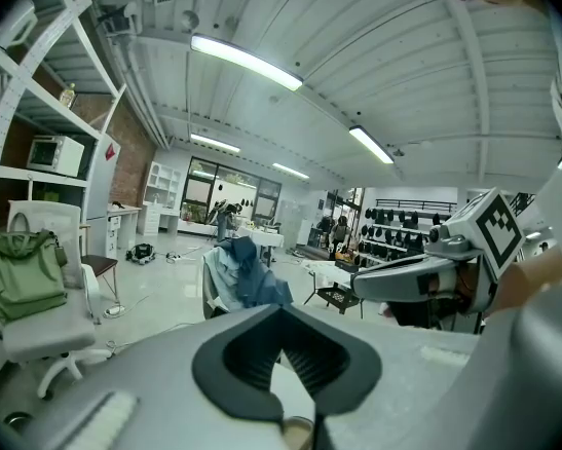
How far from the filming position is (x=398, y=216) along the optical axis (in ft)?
9.202

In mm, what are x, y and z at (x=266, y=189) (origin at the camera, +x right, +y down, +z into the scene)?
(-433, -1076, 4621)

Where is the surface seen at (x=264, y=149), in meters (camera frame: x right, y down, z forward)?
(-0.393, -1.837, 3.545)

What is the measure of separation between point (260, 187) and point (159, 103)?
3.309 metres

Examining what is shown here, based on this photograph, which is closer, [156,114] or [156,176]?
[156,114]

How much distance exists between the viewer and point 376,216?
10.443 ft

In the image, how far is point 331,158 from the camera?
3.528 m

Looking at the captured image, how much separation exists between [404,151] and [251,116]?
2906mm

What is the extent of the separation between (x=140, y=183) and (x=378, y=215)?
571.9 cm

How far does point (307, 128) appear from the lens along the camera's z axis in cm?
260.7

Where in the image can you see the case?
(297, 433)

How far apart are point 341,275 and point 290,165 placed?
346.4 centimetres

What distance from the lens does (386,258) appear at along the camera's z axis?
2867 mm

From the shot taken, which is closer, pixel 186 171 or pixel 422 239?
pixel 422 239

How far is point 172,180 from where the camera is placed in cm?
365.3

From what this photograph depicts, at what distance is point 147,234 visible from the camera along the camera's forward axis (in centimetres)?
294.2

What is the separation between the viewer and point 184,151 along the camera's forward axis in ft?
12.955

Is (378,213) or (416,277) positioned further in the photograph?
(378,213)
